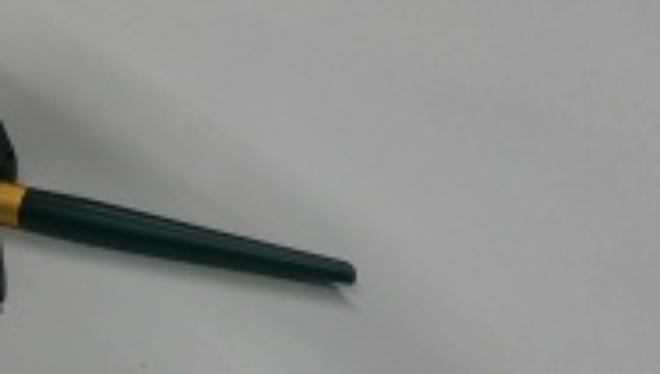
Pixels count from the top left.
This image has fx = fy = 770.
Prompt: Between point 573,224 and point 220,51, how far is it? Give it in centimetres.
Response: Close to 15.9 cm.

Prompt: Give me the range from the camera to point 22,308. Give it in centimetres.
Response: 21.5 cm.

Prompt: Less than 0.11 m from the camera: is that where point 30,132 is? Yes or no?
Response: No.

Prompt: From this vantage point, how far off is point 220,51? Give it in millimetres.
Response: Maybe 327 mm.

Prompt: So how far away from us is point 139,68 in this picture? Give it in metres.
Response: Depth: 0.308 m.

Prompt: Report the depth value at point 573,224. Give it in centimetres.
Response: Point 573,224 sits about 27.4 cm away.

